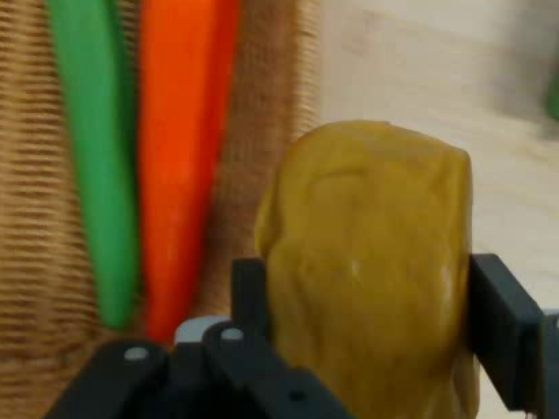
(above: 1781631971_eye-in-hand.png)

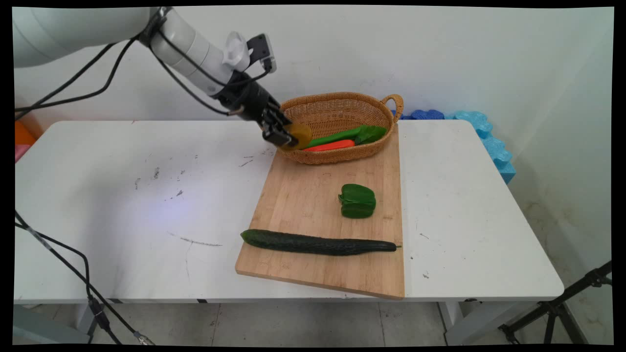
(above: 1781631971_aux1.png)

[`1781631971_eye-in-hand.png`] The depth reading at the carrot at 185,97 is 13.4 inches.
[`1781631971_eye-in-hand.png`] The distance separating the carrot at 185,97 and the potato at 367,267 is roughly 7.4 inches.
